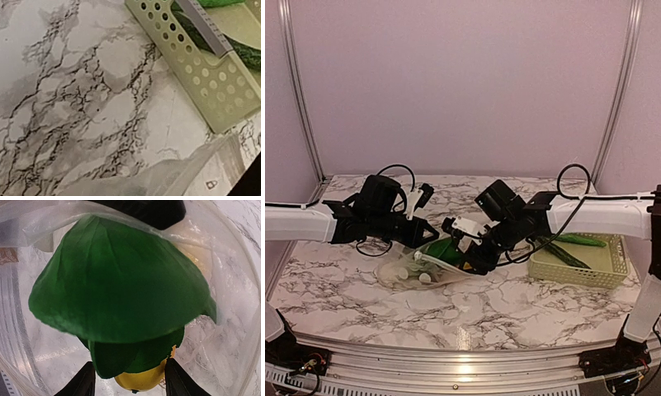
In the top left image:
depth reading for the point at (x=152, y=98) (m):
0.339
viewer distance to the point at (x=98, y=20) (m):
0.362
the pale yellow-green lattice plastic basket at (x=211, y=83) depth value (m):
0.336
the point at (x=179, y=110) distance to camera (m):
0.349
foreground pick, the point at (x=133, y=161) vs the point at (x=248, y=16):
point at (x=133, y=161)
